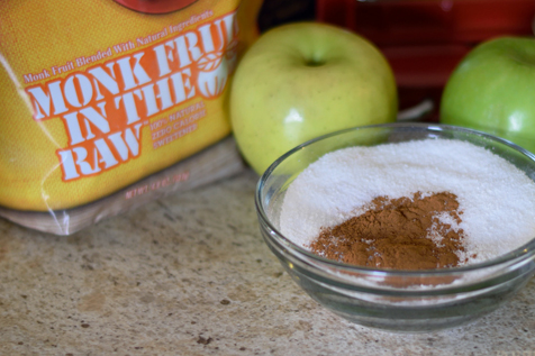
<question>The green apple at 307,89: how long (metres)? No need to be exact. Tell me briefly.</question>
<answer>Approximately 0.09 metres.</answer>
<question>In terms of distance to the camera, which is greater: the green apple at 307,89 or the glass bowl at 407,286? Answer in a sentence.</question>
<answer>The green apple is the farther one.</answer>
